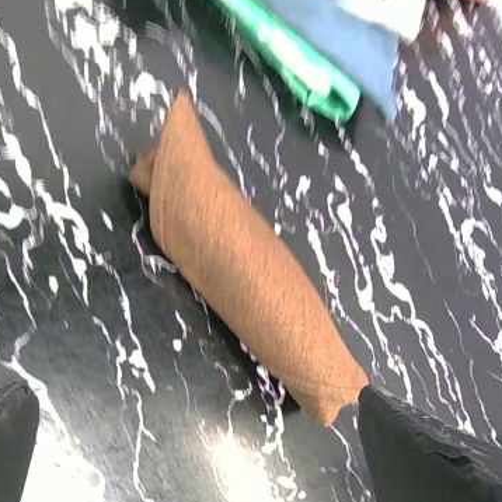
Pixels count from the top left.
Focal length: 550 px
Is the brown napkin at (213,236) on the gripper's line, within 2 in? No.
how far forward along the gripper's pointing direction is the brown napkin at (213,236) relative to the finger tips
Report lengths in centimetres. Approximately 18.7 cm.
